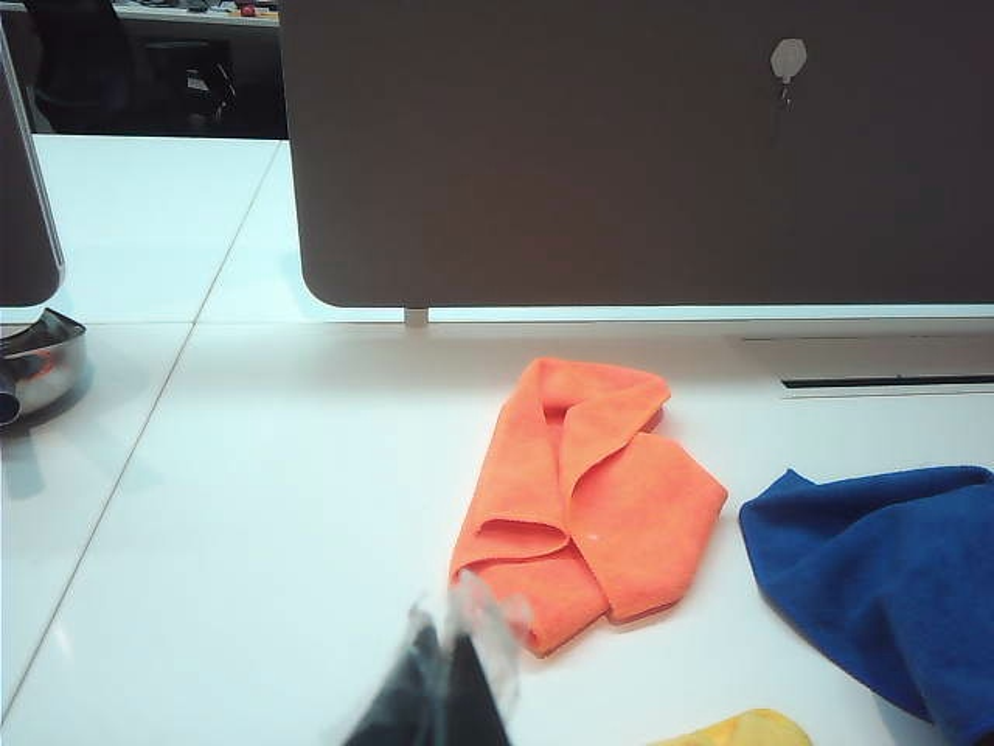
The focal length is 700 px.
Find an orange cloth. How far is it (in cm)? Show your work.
Location: (592, 516)
Endpoints: (481, 476), (703, 551)
Size in pixels = √((703 − 481)² + (551 − 476)²) = 234 px
Physical size ≈ 14.5 cm
Depth = focal length × physical size ÷ size in pixels = 700 × 14.5 ÷ 234 = 43.4 cm
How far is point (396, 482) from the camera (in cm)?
47.5
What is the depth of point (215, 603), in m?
0.379
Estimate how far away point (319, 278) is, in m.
0.630
